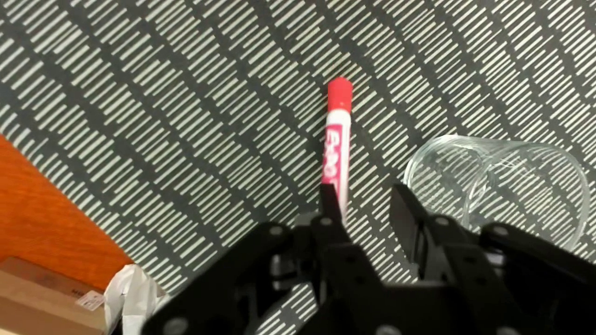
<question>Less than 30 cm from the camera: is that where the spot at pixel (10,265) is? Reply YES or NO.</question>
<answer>NO</answer>
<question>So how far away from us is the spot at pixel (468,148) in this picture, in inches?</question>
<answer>Roughly 10.7 in</answer>
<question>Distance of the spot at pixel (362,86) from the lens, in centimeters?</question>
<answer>Roughly 26.2 cm</answer>
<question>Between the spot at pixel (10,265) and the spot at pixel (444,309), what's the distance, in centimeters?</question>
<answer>Roughly 96.4 cm</answer>
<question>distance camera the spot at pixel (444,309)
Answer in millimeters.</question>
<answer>Roughly 87 mm</answer>
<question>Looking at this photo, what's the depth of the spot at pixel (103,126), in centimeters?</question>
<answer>Roughly 23.9 cm</answer>
